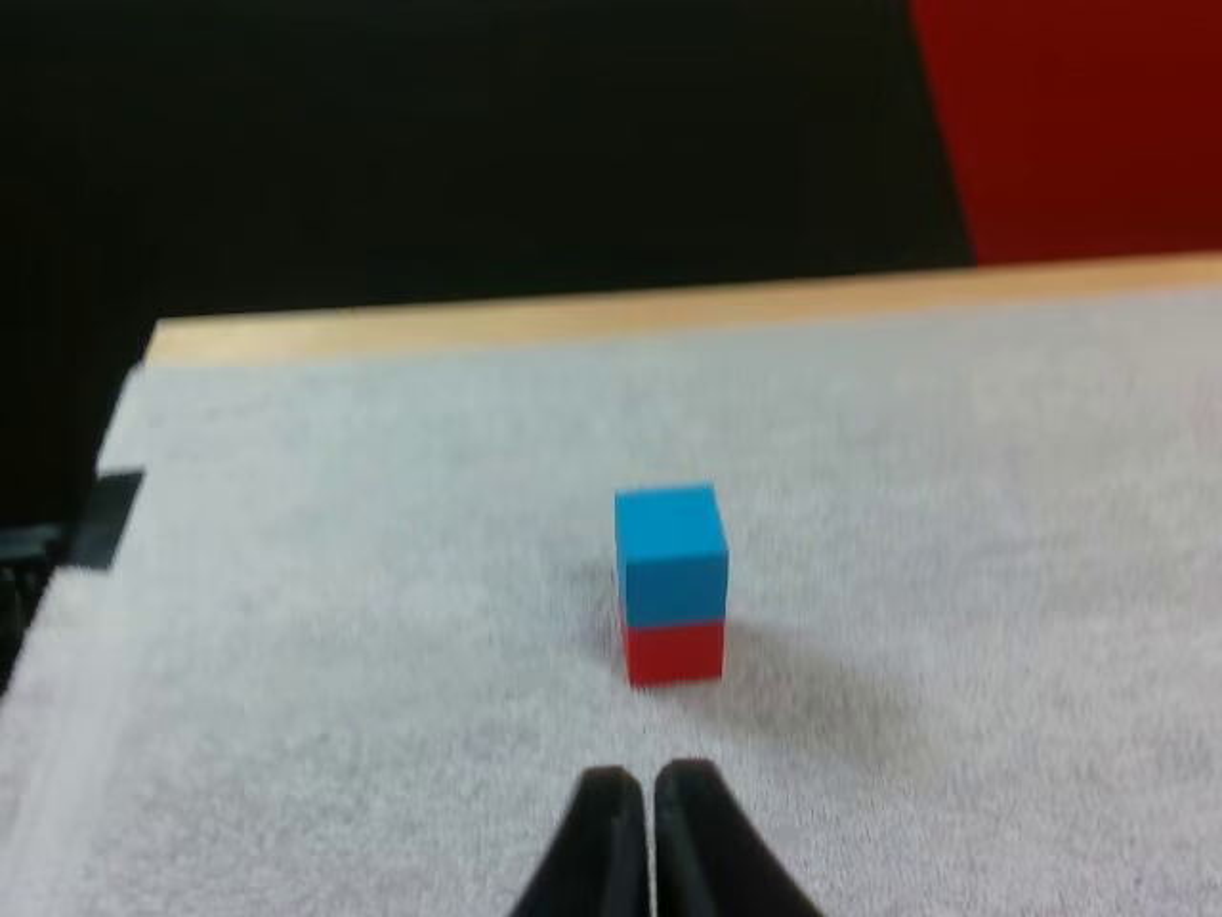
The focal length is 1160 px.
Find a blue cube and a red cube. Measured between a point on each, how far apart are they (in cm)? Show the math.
Blue cube: pixel (669, 553), depth ≈ 42.2 cm
Red cube: pixel (673, 650), depth ≈ 45.7 cm
Offset across the image ≈ 4.1 cm
Depth offset = 45.7 - 42.2 = 3.5 cm
Distance = √(offset across the image² + depth offset²) = √(4.1² + 3.5²) = 5.4 cm
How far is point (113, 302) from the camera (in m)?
0.851
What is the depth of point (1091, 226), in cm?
101.0
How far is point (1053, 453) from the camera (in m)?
0.562
